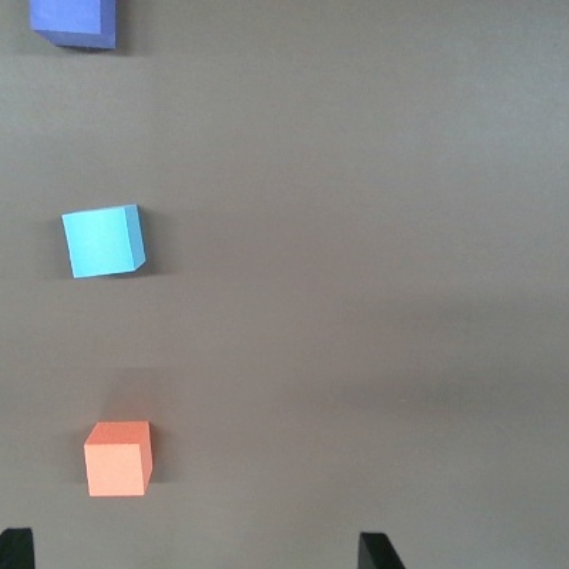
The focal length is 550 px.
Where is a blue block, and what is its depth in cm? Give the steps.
Pixel: (103, 235)
Edges: (69, 246), (141, 237)
Size in the image = √((141 - 69)² + (246 - 237)²) = 73 px
Real size ≈ 6.9 cm
Depth = focal length · real size / size in the image = 550 · 6.9 / 73 = 52.0 cm
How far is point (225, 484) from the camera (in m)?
0.665
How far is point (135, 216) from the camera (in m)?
0.552
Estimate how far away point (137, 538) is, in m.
0.688
